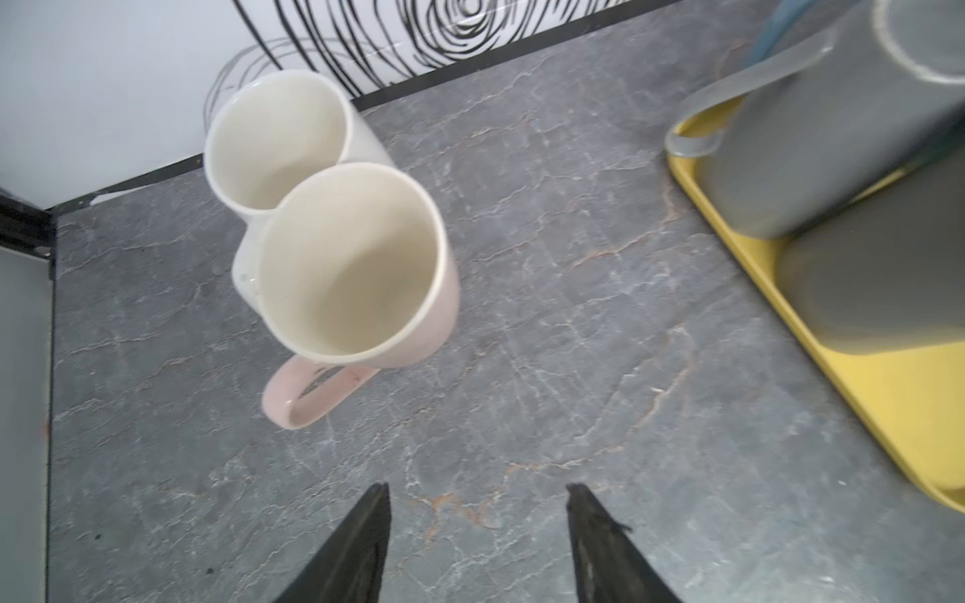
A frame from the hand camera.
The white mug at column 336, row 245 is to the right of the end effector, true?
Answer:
no
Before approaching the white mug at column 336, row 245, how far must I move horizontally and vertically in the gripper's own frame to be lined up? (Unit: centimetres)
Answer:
7.1 centimetres to the left and 3.6 centimetres up
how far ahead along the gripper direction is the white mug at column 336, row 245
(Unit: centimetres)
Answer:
10.8 centimetres
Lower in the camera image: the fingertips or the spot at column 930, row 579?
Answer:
the spot at column 930, row 579
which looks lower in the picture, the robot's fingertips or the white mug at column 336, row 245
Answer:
the robot's fingertips
